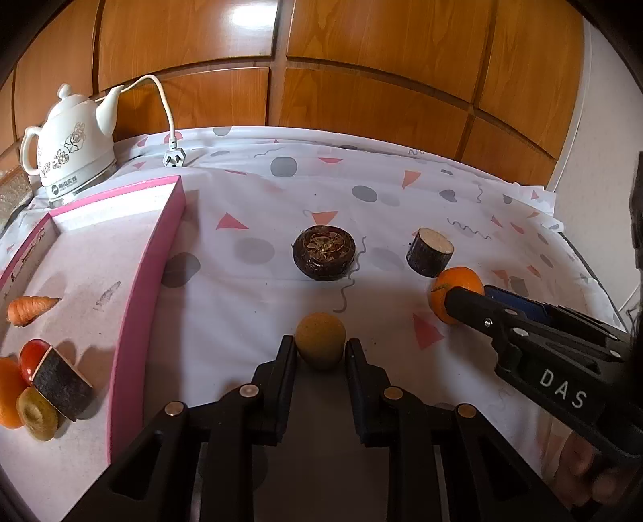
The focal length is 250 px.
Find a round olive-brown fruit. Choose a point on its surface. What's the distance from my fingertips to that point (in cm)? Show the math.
Where the fingertips would meet: at (318, 344), depth ≈ 13.1 cm
Round olive-brown fruit: at (320, 334), depth ≈ 10.8 cm
Ahead = object depth - fingertip depth = 10.8 - 13.1 = -2.3 cm
Right of the fingertips ≈ 0.1 cm
Down from the fingertips ≈ -1.1 cm
Distance = sqrt(ahead^2 + right^2 + down^2) = sqrt((-2.3)^2 + 0.1^2 + (-1.1)^2) = 2.6 cm
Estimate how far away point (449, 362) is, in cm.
12.8
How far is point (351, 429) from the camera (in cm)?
9.5
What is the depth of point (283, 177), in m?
0.264
